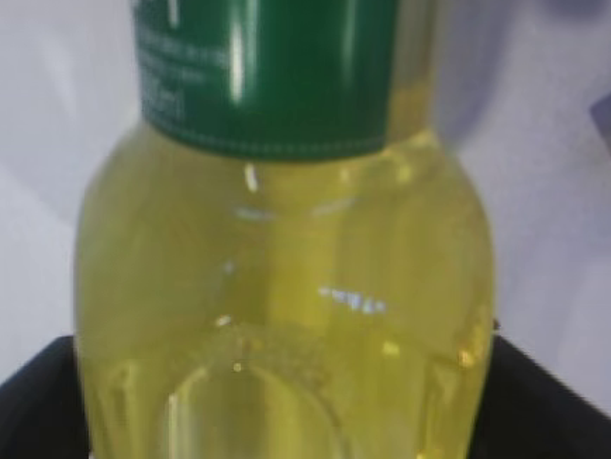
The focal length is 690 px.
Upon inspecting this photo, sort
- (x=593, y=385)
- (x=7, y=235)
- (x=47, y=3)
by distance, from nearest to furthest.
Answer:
(x=47, y=3) < (x=7, y=235) < (x=593, y=385)

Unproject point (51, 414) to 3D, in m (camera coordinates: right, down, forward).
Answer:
(-0.036, 0.026, 0.099)

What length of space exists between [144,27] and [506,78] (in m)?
0.068

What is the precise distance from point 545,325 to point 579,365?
0.60 inches

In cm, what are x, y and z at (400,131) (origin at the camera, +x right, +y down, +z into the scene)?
(1.9, -1.9, 13.7)

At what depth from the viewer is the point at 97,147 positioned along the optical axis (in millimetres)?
139

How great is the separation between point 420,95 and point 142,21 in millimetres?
54

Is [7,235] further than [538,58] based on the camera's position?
Yes

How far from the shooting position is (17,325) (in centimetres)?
16.6

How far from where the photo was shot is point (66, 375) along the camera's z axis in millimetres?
104

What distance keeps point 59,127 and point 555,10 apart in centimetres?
9.5

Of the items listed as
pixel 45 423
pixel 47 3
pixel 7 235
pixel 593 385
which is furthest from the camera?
pixel 593 385

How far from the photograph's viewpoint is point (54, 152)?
13.9 centimetres

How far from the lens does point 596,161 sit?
5.47 inches

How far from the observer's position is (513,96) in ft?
0.432

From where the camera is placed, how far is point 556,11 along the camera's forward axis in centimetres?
12.3

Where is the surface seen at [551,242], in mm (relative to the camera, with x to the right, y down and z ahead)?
(51, 3, 150)

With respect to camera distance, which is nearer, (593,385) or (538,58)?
(538,58)

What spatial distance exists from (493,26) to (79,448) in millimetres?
100

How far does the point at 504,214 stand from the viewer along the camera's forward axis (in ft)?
0.479

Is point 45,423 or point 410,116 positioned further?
point 410,116

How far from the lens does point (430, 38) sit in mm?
126
